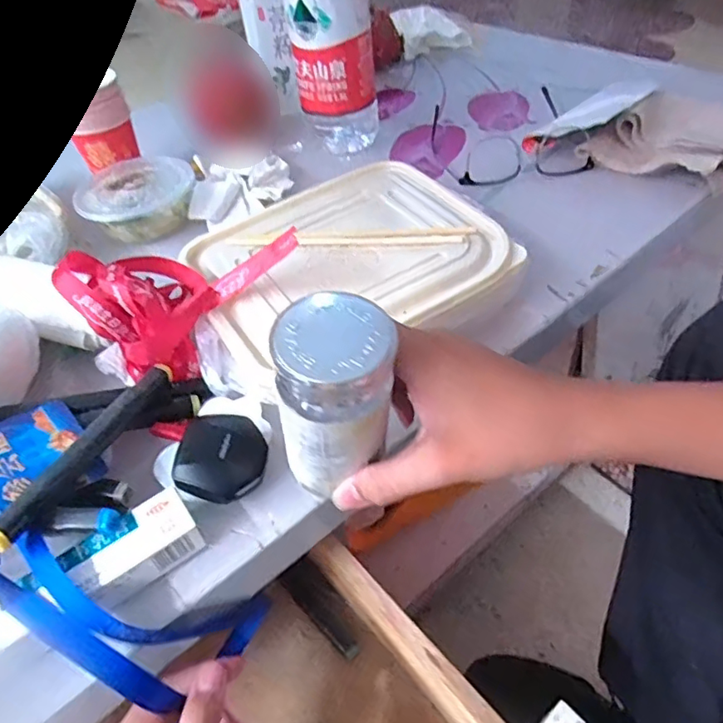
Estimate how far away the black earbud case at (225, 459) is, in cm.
34.8
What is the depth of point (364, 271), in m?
0.431
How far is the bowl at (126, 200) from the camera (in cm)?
56.3
